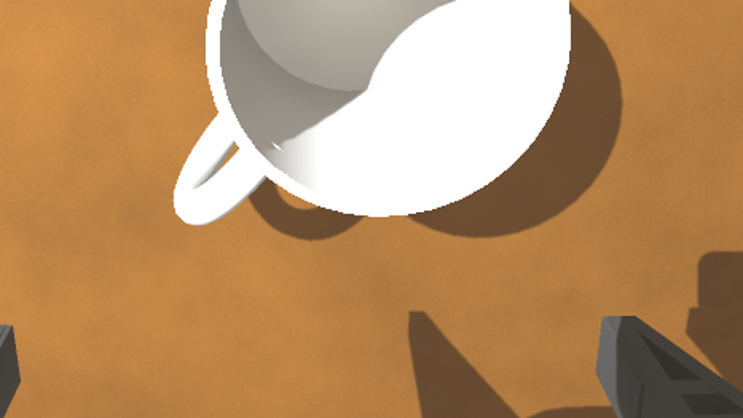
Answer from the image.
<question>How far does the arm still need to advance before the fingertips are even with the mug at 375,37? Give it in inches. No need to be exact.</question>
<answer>7 inches</answer>
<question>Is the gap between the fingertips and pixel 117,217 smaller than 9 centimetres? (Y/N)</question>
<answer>N</answer>
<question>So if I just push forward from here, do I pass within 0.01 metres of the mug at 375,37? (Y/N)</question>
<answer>N</answer>
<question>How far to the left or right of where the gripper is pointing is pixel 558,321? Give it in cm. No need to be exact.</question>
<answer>9 centimetres right</answer>
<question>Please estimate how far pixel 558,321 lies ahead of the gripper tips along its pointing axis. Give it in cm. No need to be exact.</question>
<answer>18 centimetres</answer>
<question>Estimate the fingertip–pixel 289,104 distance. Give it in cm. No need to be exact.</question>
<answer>14 centimetres</answer>
